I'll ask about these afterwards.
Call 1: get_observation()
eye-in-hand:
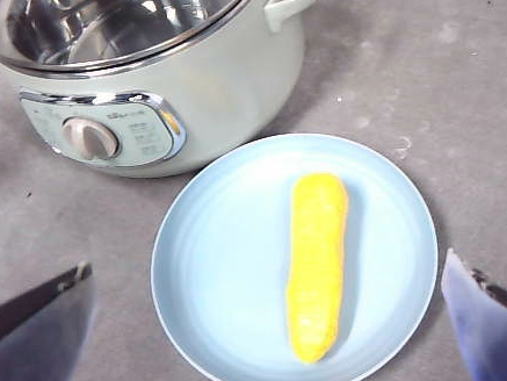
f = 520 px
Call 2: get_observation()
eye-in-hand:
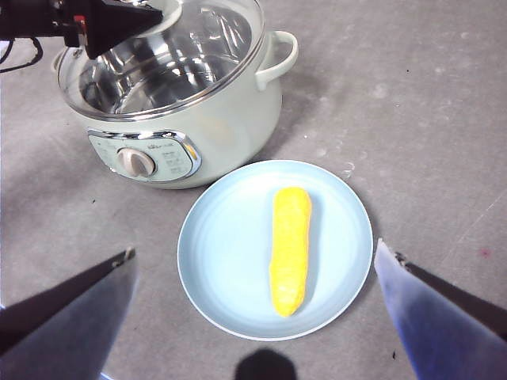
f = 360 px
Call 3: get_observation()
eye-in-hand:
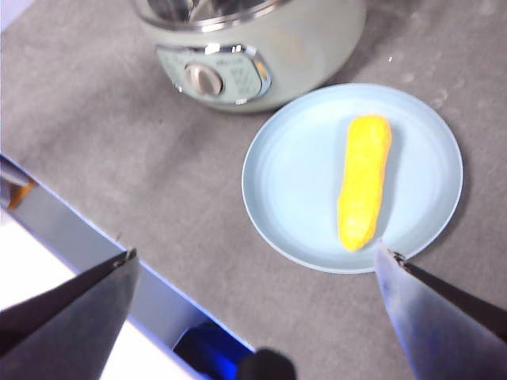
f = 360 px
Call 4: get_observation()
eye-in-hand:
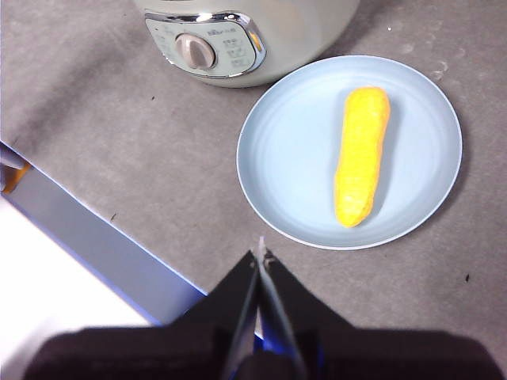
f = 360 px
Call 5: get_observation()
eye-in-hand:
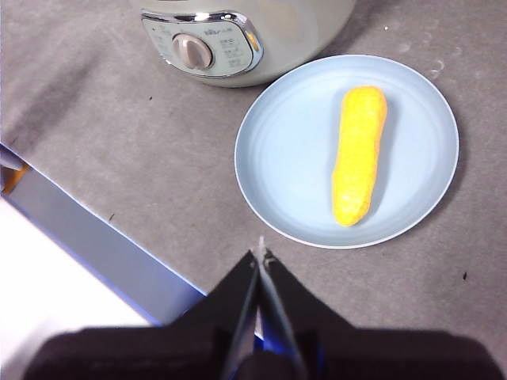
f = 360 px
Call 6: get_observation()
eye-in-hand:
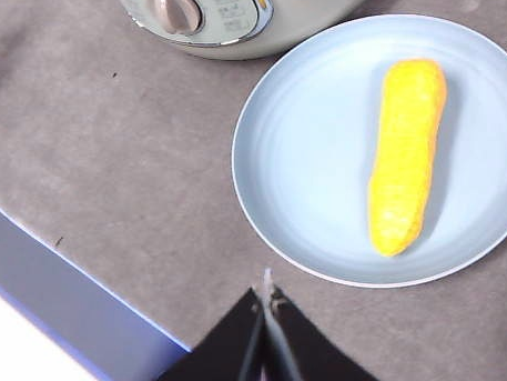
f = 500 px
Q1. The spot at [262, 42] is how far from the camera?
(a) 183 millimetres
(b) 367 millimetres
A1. b

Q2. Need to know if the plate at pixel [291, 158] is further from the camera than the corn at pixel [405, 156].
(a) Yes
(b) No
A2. a

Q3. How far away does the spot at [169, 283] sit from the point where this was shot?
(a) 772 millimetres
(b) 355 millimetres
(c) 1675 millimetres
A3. b

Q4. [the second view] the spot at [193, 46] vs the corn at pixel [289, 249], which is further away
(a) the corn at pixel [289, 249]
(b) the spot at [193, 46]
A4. b

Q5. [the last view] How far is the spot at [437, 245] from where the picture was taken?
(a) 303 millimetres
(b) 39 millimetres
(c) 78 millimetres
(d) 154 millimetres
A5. a

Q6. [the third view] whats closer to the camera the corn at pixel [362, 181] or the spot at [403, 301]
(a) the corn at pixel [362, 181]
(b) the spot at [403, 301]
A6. b

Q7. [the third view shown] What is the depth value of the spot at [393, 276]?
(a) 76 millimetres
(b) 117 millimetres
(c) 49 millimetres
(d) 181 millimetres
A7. b

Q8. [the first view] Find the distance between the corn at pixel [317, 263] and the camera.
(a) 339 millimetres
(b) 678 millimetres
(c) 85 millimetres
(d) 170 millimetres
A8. a

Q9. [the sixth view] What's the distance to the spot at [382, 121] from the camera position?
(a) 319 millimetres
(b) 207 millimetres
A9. a

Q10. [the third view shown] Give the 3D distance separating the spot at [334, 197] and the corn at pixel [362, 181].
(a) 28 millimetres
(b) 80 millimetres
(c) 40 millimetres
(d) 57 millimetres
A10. c

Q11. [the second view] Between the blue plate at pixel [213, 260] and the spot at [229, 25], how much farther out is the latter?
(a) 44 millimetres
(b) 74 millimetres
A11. b

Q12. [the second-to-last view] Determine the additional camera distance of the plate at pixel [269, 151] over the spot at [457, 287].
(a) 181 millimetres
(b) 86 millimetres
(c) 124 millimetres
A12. b

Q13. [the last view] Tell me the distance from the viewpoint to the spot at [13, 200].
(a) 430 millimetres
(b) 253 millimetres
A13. a

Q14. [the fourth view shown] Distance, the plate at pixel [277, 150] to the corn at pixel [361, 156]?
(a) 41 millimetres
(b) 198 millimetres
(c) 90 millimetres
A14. c

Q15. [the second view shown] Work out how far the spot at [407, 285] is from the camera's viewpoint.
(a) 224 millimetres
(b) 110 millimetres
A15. b

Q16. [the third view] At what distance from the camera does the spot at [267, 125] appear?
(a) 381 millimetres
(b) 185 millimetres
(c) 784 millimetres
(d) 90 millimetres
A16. a

